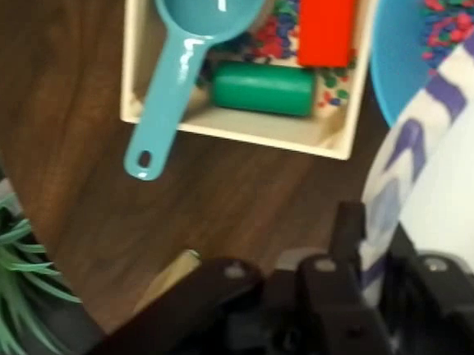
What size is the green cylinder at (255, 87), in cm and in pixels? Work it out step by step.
Real size ~ 6.3 cm
Opposite edges: (212, 82), (314, 94)
Size in pixels = sqrt((314 - 212)**2 + (94 - 82)**2) = 103 px
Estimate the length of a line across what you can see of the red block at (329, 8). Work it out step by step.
Real size ~ 3.1 cm
Opposite edges: (299, 7), (355, 10)
Size in pixels = sqrt((355 - 299)**2 + (10 - 7)**2) = 56 px
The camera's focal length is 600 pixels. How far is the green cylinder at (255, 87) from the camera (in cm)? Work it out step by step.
Distance = focal length * real size / size in pixels = 600 * 6.3 / 103 = 36.7 cm
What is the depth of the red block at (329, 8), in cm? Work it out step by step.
Distance = focal length * real size / size in pixels = 600 * 3.1 / 56 = 33.2 cm
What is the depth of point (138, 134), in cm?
34.5
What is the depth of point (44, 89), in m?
0.423
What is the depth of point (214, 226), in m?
0.438
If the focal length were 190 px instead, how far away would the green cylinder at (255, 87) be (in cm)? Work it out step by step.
Distance = focal length * real size / size in pixels = 190 * 6.3 / 103 = 11.6 cm
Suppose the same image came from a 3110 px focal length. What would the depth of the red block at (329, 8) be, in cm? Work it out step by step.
Distance = focal length * real size / size in pixels = 3110 * 3.1 / 56 = 172.2 cm
